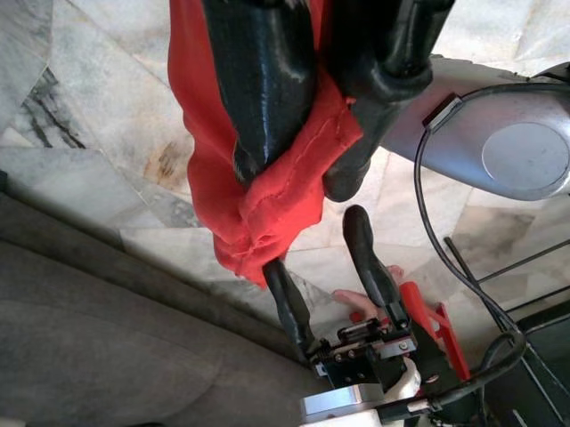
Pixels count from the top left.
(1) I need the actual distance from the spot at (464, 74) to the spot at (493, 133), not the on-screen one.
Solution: It comes to 6.1cm.
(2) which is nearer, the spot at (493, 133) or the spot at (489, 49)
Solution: Closer: the spot at (493, 133)
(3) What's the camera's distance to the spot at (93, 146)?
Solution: Depth: 89.4cm.
